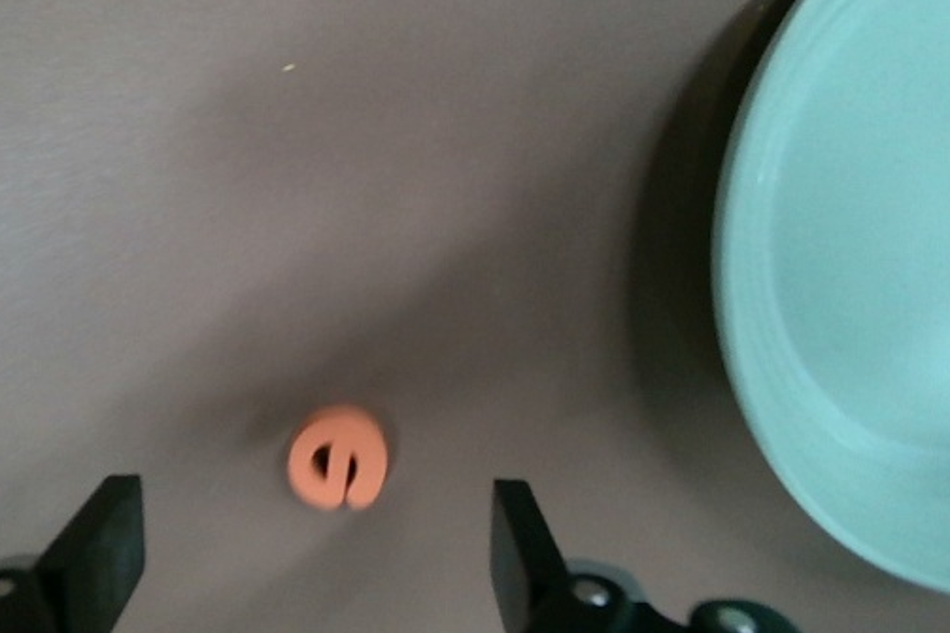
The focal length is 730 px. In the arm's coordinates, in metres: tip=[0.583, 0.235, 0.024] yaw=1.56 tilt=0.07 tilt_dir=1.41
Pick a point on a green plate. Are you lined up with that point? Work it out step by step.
Green plate: at (879, 333)
Going straight down, the gripper lands at: (321, 461)
Gap right in the image ≈ 0.151 m
Gap up in the image ≈ 0.028 m
Image right, in the arm's axes = (cos(yaw), sin(yaw)) = (cos(1.56), sin(1.56)) = (0.011, 1.000)
Image up, in the arm's axes = (-sin(yaw), cos(yaw)) = (-1.000, 0.011)
Move = gap right · image right + gap up · image up = 0.151 · (0.011, 1.000) + 0.028 · (-1.000, 0.011) = (-0.026, 0.151) m
New position = tip + move = (0.583, 0.235) + (-0.026, 0.151) = (0.557, 0.386) m
Distance to move = √((-0.026)² + 0.151²) = 0.153 m
Lined up (within 0.02 m)? 0.153 ≥ 0.02, so no
